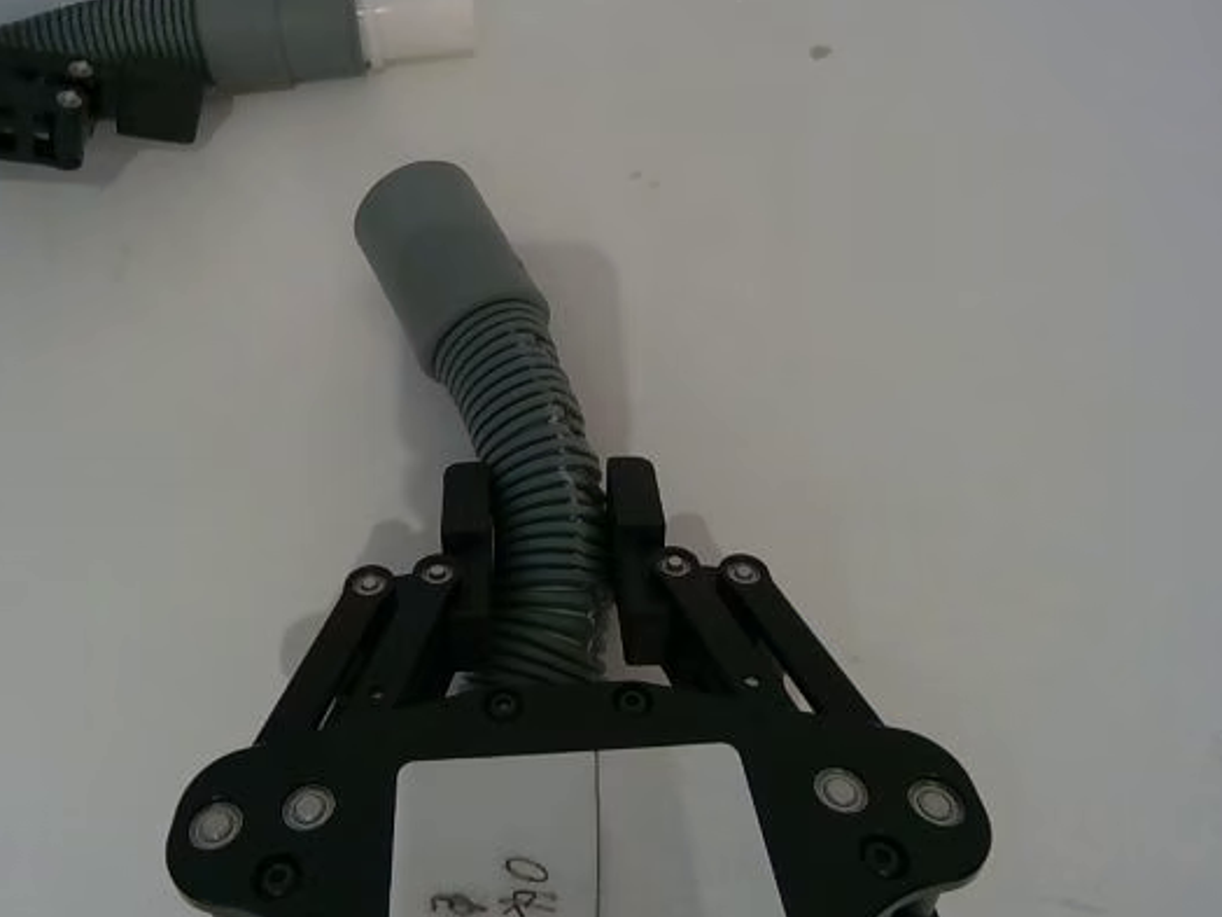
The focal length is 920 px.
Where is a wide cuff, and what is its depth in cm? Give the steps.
Position in the image: (432, 243)
Edges: (385, 294), (498, 224)
Size in the image = sqrt((498 - 385)**2 + (294 - 224)**2) = 133 px
Physical size ~ 2.6 cm
Distance = focal length * physical size / size in the image = 920 * 2.6 / 133 = 18.0 cm
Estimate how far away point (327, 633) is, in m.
0.140
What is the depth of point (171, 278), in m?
0.193
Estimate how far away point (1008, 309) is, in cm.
17.9
